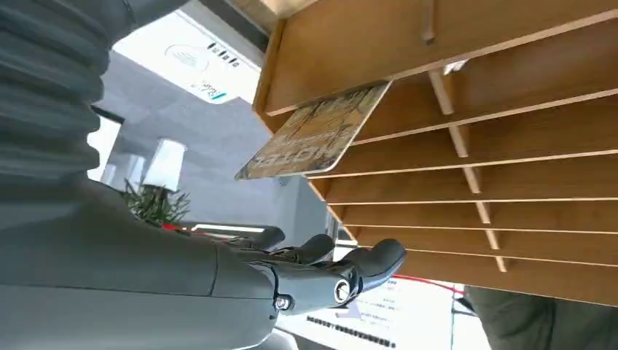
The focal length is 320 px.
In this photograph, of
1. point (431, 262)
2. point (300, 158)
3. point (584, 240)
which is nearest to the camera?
point (300, 158)

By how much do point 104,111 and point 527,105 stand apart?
9.608 feet

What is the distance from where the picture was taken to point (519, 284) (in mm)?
196

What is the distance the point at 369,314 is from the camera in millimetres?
4968

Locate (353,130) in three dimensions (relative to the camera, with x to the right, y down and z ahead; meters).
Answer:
(0.016, -0.017, 0.112)

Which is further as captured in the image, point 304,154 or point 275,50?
point 275,50

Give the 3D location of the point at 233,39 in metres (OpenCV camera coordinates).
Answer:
(-0.046, -0.084, 0.192)

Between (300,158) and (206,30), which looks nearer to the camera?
(300,158)

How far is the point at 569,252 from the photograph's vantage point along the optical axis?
16.5 centimetres

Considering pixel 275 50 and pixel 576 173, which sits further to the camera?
pixel 275 50

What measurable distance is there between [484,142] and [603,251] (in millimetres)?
87

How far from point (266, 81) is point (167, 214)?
2.839 meters

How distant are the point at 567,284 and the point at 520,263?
24 millimetres

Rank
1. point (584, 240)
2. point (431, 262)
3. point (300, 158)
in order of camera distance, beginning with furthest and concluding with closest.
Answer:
point (431, 262) > point (584, 240) > point (300, 158)

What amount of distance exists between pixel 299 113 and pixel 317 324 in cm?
586.8

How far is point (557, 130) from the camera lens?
12.6 cm

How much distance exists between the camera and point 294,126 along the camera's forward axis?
14.7 centimetres

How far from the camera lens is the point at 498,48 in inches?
4.12

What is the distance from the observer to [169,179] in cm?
278.0

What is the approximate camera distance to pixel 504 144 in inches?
5.40

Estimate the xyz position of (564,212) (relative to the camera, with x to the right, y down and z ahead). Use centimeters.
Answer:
(12.6, 1.7, 15.4)

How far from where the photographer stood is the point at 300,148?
0.123 meters
